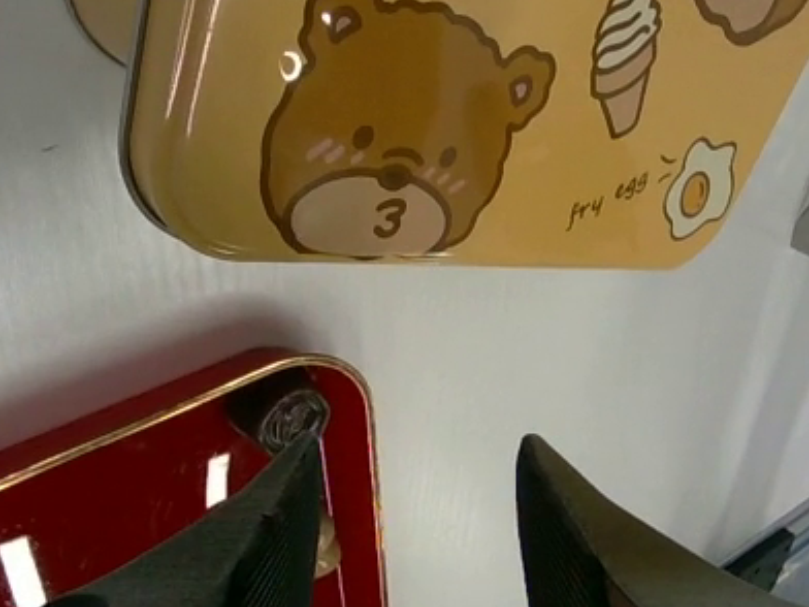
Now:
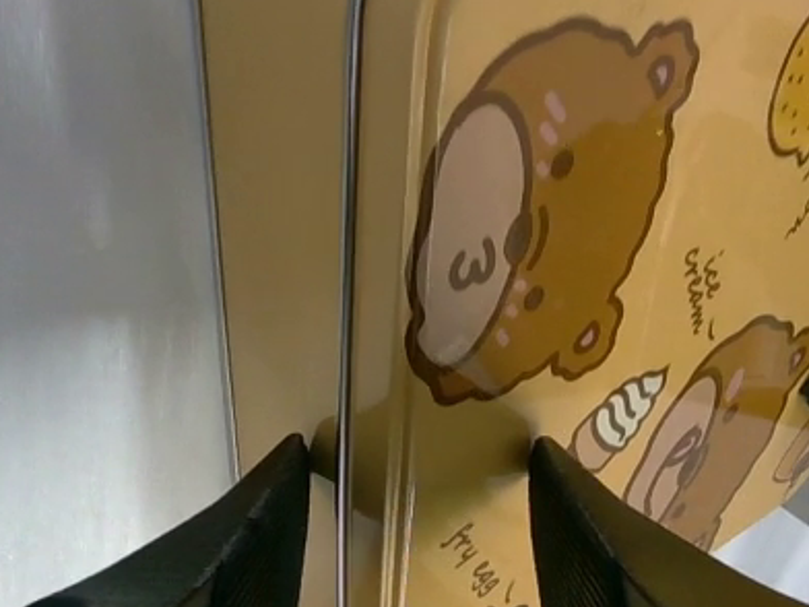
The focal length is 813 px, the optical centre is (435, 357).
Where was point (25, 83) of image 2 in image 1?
out of view
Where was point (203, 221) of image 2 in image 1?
out of view
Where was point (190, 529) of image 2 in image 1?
on the gripper
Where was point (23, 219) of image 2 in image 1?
out of view
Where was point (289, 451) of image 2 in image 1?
on the gripper
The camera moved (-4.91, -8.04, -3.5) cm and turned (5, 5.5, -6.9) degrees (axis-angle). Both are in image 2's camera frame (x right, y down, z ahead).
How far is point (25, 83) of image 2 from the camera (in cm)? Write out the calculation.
Same point in image 1: out of view, so can't triangulate
Depth by eye: about 12.0 cm
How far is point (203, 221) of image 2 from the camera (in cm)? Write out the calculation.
Same point in image 1: out of view, so can't triangulate
Depth by eye: about 14.9 cm
